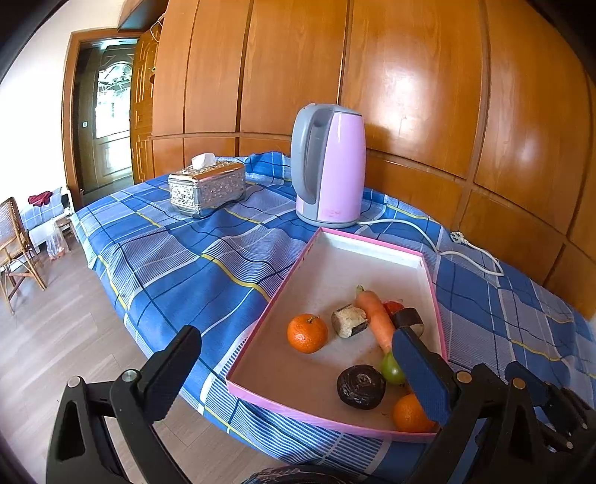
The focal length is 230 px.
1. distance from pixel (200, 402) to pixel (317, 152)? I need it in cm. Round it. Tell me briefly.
Straight line: 42 cm.
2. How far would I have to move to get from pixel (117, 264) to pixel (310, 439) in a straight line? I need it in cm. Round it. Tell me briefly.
Around 38 cm, point to point.
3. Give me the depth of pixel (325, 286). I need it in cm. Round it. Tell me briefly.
Roughly 30 cm from the viewpoint.
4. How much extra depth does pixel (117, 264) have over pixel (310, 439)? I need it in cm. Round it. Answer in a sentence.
Pixel (117, 264) sits 15 cm further back.
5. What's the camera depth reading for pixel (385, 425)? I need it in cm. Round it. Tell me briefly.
Approximately 15 cm.
